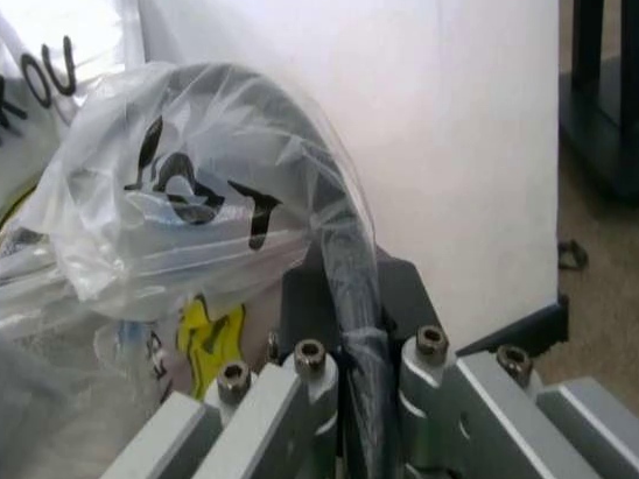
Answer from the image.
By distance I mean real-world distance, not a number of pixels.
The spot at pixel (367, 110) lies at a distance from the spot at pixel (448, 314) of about 23.2 cm.
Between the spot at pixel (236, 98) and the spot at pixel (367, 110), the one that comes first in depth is the spot at pixel (236, 98).
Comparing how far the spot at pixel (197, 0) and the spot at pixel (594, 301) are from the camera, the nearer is the spot at pixel (197, 0).
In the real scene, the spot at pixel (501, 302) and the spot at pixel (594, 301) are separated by 17.9 cm, point to point.
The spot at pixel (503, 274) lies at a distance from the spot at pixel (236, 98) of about 45.2 cm.
